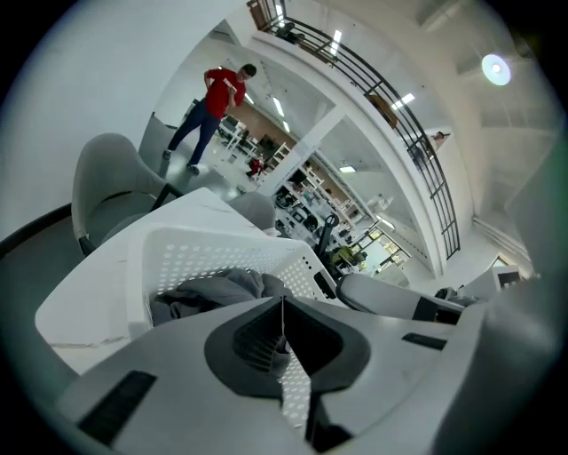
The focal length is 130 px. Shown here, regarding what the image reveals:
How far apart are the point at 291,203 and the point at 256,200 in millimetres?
1961

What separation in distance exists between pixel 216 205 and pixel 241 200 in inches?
13.78

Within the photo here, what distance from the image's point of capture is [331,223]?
1552 millimetres

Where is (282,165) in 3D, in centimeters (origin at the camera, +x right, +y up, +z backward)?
(-0.1, 113.5, -227.0)

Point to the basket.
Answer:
(223, 258)

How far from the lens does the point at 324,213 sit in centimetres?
262.5

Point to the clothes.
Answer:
(213,291)

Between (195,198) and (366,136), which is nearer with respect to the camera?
(195,198)

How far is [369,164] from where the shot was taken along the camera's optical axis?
3030mm

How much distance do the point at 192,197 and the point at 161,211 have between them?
16.2 cm

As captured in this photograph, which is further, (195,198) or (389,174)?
(389,174)

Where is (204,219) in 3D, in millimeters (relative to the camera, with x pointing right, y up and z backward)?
(-283, 33, -446)

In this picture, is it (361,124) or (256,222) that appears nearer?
(256,222)

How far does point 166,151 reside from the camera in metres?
1.640

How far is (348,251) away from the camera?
211.2 cm

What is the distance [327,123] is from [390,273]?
4.991 m

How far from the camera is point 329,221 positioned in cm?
158.3

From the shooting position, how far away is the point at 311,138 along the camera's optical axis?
202.2 cm

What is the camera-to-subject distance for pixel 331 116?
1.825 metres
